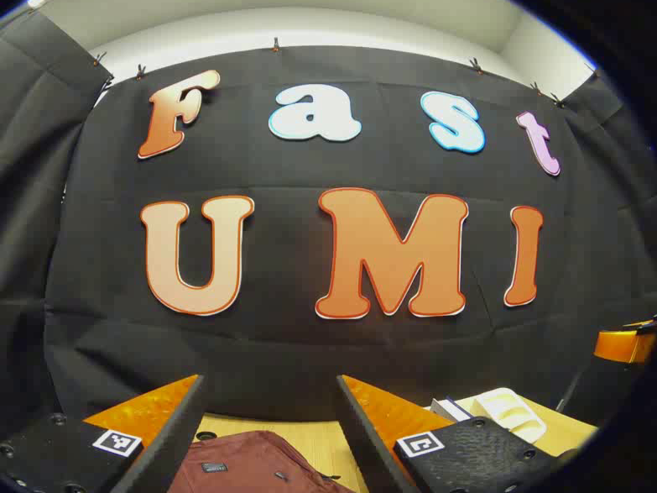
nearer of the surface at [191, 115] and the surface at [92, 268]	surface at [92, 268]
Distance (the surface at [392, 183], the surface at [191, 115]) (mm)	683
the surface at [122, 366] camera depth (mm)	536
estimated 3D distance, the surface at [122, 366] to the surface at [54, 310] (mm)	327
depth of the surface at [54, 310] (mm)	493
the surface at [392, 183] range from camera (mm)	700
